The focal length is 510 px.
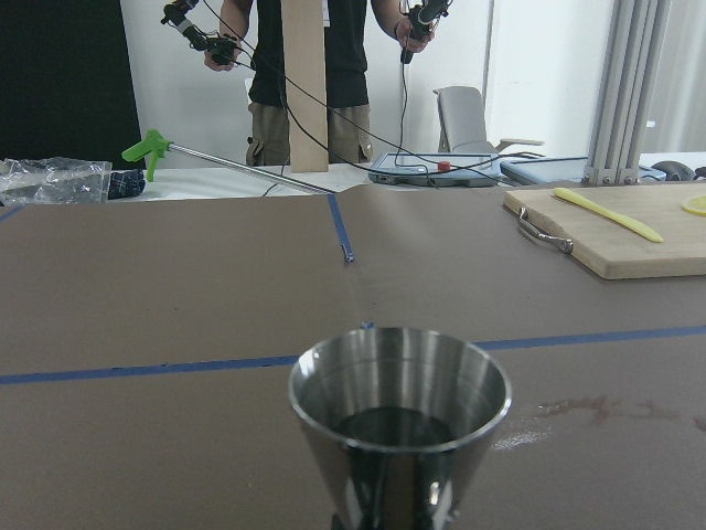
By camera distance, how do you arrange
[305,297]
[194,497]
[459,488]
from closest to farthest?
1. [459,488]
2. [194,497]
3. [305,297]

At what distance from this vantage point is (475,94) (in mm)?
2324

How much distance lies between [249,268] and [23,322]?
18.1 cm

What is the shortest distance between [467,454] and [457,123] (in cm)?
219.2

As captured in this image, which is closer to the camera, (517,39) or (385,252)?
(385,252)

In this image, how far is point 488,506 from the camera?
0.748 feet

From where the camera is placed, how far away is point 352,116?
1.63 meters

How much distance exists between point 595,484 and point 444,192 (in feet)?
1.67

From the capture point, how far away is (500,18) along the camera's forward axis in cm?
243.9

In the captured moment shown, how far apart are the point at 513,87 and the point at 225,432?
2646 millimetres

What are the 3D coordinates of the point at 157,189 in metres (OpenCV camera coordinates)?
(-0.442, -0.177, 1.156)

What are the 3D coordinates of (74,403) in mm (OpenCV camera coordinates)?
(-162, 79, 297)

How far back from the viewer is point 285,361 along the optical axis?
334mm

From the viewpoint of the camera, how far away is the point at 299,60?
3.895 ft

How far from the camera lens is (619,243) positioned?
1.552 feet

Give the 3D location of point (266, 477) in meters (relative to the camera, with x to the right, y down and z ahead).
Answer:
(-0.041, 0.100, 0.244)

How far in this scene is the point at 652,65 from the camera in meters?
0.65

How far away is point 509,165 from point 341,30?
0.72 m

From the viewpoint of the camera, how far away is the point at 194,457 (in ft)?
0.84

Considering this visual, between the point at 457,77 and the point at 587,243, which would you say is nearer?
the point at 587,243

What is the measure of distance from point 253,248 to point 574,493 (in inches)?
14.62

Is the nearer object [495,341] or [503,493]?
[503,493]

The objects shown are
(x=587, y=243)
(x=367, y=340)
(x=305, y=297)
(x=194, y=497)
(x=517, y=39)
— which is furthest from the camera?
(x=517, y=39)
